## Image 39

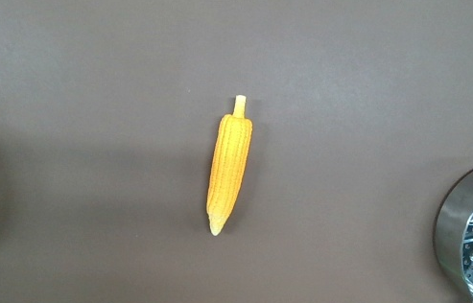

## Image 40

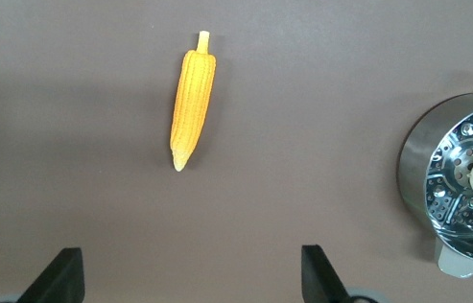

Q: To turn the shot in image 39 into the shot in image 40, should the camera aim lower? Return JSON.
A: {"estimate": "yes"}
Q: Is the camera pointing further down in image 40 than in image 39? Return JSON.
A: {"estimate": "yes"}
